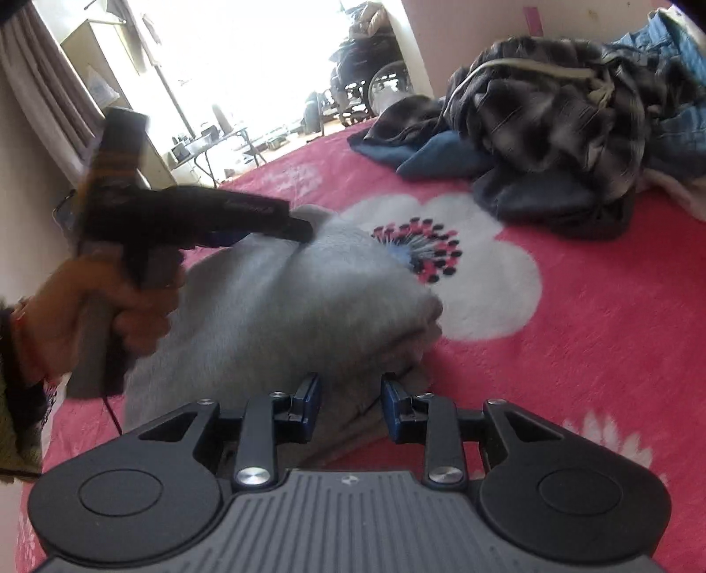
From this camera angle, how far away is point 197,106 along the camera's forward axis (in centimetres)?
216.9

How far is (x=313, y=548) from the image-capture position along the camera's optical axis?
0.040m

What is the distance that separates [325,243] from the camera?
208 millimetres

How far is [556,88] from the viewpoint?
22.4 cm

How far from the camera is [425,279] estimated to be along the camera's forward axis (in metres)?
0.244

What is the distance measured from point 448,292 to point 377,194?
194 millimetres

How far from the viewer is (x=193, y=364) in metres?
0.189

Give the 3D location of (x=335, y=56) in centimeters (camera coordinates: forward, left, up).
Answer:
(156.8, 8.8, 147.1)

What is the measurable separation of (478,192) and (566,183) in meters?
0.095

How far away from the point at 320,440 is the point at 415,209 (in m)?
0.250

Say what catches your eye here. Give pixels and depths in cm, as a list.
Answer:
- pink blanket (573, 335): 16.4 cm
- wheelchair (366, 75): 162.7 cm
- grey fleecy garment (282, 304): 17.5 cm
- dark plaid shirt (551, 110): 21.9 cm

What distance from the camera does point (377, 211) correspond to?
345 millimetres

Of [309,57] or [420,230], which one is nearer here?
[420,230]

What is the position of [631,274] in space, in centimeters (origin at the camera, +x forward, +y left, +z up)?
(17.0, -20.0, 2.0)

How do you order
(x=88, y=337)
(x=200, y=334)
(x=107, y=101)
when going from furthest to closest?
1. (x=107, y=101)
2. (x=200, y=334)
3. (x=88, y=337)

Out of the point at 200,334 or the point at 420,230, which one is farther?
the point at 420,230

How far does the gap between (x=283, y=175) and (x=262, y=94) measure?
9.009 ft

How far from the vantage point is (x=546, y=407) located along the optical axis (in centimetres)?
14.3
